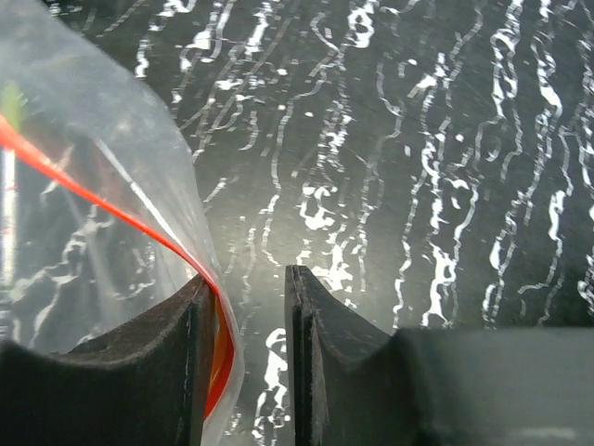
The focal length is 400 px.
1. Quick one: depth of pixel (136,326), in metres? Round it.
0.09 meters
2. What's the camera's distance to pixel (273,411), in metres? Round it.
0.34 meters
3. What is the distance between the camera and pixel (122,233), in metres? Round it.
0.33 meters
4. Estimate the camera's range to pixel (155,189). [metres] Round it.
0.35 meters
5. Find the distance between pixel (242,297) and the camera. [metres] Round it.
0.35 meters
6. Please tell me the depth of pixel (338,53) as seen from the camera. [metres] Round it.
0.40 meters
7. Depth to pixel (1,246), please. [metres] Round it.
0.31 meters
